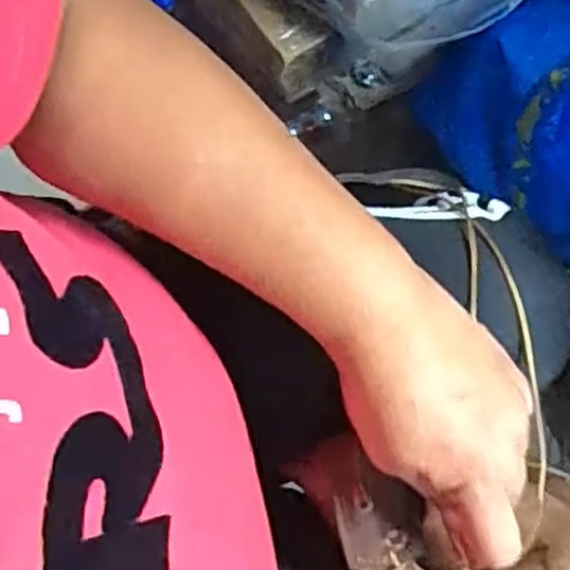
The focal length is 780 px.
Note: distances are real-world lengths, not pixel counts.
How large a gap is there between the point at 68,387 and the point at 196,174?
4.77 inches

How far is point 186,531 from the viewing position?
27.3cm

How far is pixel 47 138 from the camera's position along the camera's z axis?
31.6 cm

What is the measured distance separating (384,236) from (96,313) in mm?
147

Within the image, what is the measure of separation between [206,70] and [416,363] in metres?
0.153

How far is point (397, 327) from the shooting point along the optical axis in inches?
13.29

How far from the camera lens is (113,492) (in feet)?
0.785

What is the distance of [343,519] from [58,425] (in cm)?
20.1

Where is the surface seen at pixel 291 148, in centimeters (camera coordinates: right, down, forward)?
(0.3, -6.1, 34.4)

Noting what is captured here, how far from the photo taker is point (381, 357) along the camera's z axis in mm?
340

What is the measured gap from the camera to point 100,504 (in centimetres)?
23.4

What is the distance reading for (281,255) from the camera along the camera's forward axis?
33.2cm

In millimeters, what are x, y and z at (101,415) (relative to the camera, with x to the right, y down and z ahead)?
(-51, 35, 236)

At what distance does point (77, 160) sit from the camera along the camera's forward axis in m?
0.322

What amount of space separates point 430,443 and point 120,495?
5.81 inches

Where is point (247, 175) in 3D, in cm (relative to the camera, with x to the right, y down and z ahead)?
(-1.5, -4.7, 32.6)

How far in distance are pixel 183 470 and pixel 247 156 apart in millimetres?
125

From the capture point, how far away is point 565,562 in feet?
1.274

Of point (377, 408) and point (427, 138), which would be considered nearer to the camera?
point (377, 408)
